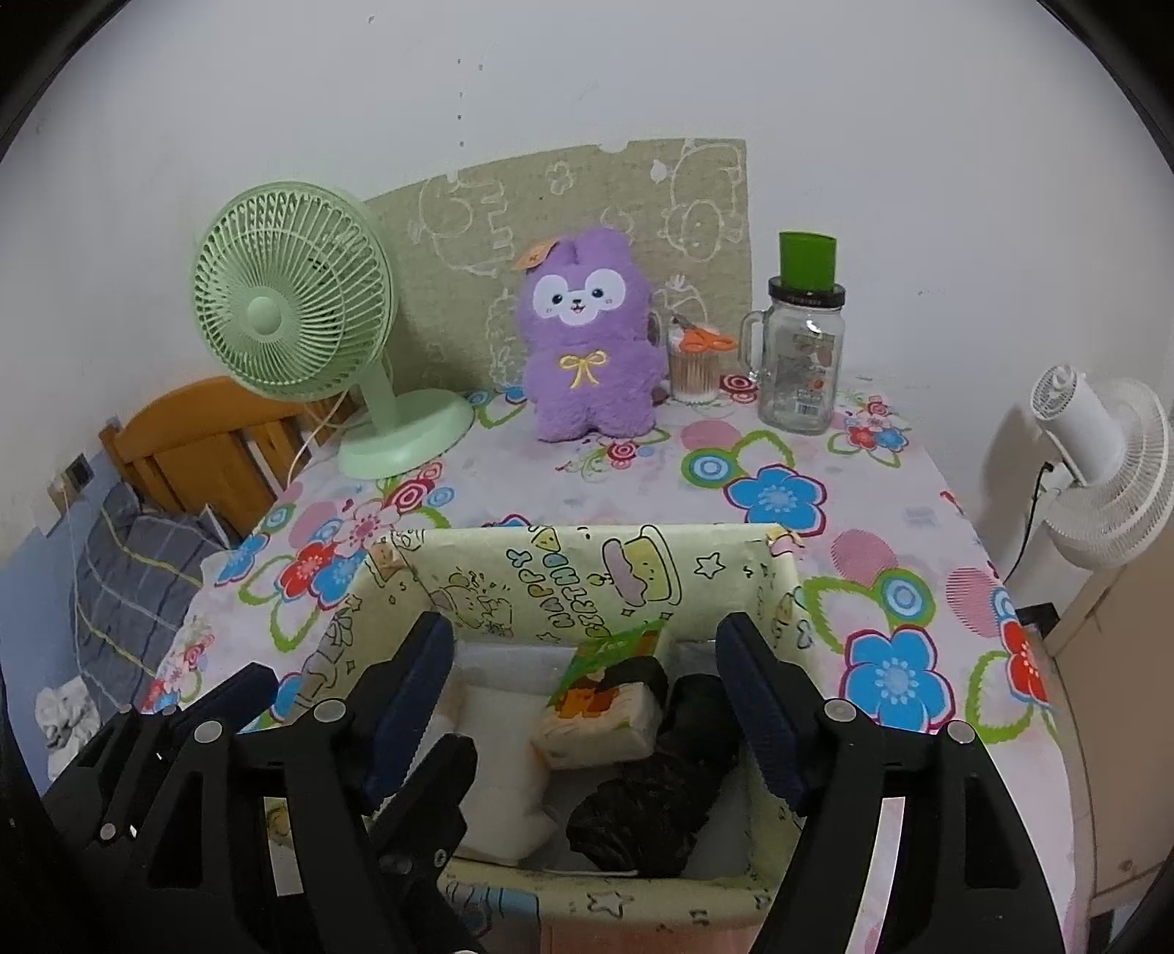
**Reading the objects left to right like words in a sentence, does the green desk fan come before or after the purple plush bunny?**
before

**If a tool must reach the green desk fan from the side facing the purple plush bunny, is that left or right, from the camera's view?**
right

